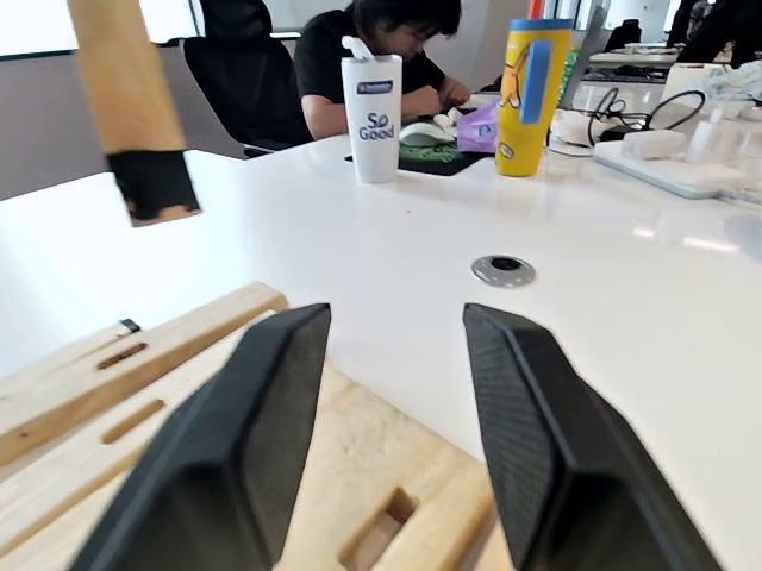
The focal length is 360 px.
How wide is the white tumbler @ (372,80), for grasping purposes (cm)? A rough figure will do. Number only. 8
